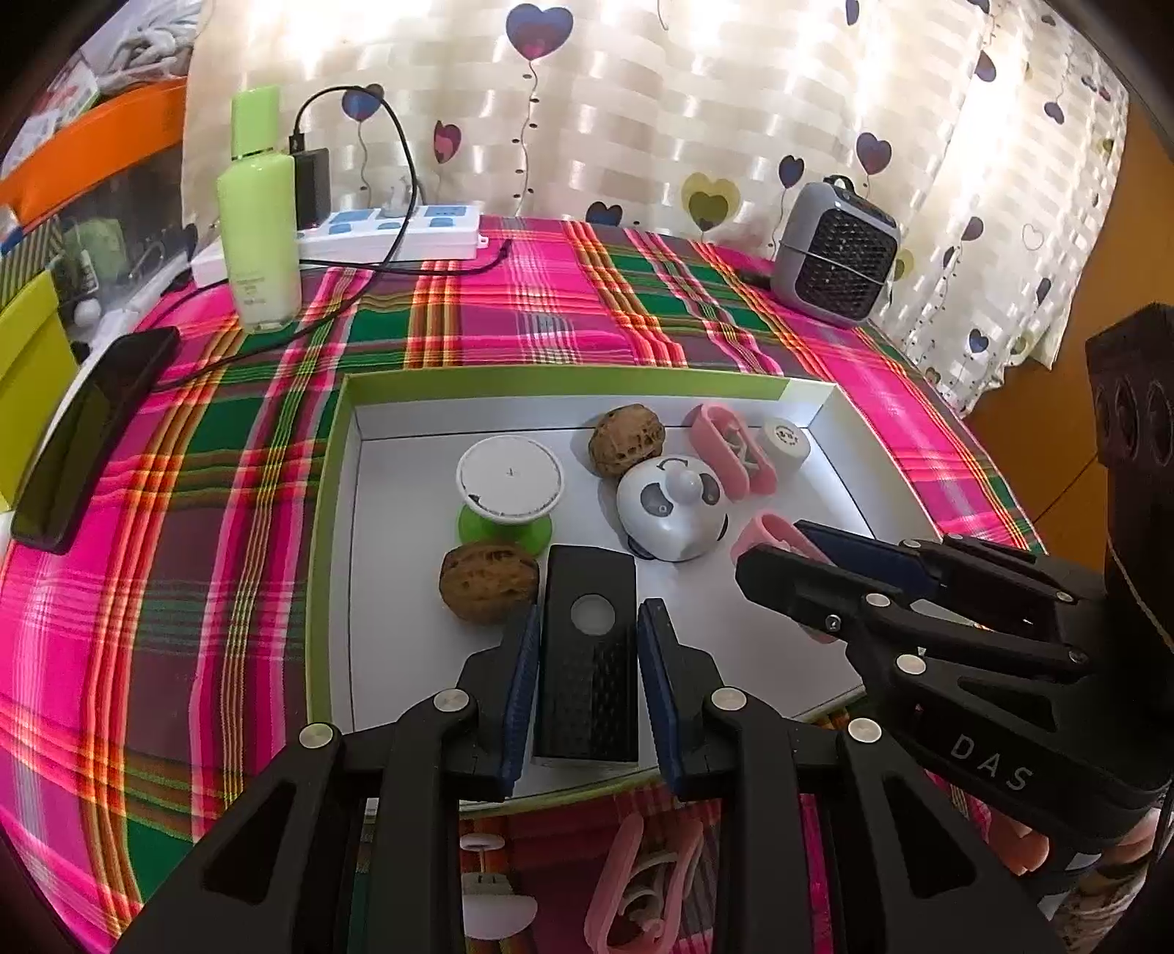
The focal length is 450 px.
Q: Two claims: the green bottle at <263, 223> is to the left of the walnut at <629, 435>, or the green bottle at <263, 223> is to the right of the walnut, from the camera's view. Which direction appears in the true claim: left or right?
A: Left
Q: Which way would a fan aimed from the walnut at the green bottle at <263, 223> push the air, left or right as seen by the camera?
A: Left
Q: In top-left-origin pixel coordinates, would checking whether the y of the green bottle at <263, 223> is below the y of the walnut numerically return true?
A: Yes
